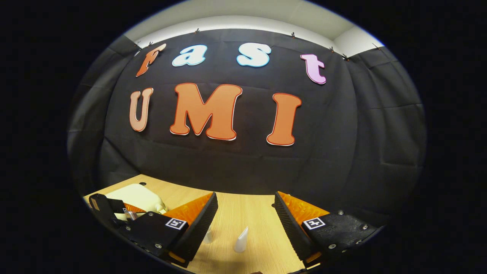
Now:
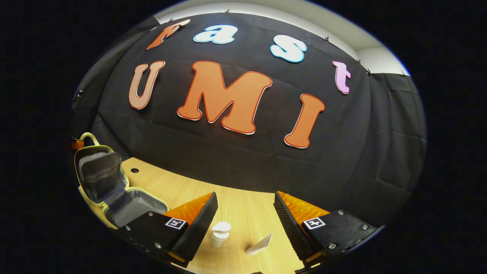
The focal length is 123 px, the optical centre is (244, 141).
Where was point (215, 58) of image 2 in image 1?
[192, 78]
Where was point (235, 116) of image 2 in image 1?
[216, 126]
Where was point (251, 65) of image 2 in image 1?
[222, 79]
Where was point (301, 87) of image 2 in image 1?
[272, 88]
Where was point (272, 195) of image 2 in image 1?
[272, 196]
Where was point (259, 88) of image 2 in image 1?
[232, 98]
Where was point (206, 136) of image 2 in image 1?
[197, 147]
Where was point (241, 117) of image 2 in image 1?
[222, 126]
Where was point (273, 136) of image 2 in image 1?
[255, 138]
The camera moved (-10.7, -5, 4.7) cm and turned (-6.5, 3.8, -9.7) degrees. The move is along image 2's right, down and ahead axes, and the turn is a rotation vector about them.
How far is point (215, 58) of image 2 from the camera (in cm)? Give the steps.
Match in image 1: (192, 78)
Lens distortion: too large to triangulate
Depth by eye ≈ 40.7 cm
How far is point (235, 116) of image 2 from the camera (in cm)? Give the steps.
Match in image 1: (216, 126)
Lens distortion: small
Corrected for the turn = (216, 126) rotated by (6.5, -3.8, 9.7) degrees = (211, 106)
Parallax in x = 211 − 235 = -24 px
Pixels from centre = 211 − 244 = -33 px
Depth = (focal length × move right − pixels from centre × move ahead) ÷ parallax = (123 × (-10.7) − (-33) × 4.7) ÷ (-24) = (-1316.1 − (-155.1)) ÷ (-24) = -1161 ÷ (-24) = 48.4 cm
